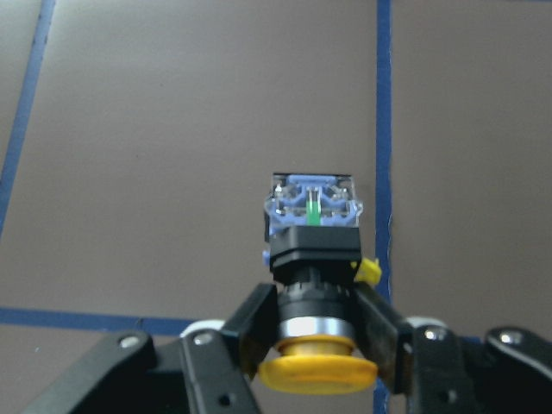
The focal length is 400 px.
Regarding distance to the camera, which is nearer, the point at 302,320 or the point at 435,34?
the point at 302,320

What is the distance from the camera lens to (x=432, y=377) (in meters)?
0.086

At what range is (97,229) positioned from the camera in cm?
24.4

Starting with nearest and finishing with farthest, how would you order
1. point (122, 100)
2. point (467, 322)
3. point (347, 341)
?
1. point (347, 341)
2. point (467, 322)
3. point (122, 100)

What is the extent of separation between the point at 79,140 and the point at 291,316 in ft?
0.662

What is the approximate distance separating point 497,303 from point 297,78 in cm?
18.2

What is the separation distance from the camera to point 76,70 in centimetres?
27.4

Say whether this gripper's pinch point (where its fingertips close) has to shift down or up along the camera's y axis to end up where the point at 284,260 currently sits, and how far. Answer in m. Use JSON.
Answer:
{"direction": "up", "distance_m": 0.019}

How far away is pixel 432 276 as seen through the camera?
9.04 inches

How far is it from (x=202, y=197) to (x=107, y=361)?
158 millimetres

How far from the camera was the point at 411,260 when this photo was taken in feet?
0.762

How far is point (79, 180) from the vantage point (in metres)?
0.252

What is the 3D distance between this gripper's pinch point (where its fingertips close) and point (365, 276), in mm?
24

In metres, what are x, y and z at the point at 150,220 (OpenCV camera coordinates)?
(-0.080, 0.009, 0.244)

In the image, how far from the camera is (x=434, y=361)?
0.097 m

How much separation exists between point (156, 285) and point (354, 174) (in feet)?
0.443

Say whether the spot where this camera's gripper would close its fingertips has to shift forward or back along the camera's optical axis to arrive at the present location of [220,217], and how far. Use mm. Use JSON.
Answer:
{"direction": "forward", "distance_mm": 84}

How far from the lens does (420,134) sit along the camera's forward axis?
0.253 metres

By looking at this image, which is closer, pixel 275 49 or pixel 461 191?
pixel 461 191

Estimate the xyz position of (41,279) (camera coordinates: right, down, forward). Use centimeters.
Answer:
(-14.2, 4.4, 23.7)

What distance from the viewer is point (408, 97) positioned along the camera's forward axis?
26.0 cm

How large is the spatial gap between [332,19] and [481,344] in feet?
0.786

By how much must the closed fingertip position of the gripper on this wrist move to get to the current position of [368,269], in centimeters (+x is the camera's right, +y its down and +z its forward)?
(2.3, -1.3, 0.0)

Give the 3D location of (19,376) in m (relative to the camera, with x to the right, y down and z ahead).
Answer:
(-0.147, 0.095, 0.224)

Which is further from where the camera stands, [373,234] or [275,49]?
[275,49]

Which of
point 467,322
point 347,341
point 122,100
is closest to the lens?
point 347,341

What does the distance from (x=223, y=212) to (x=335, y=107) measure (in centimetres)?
9.8
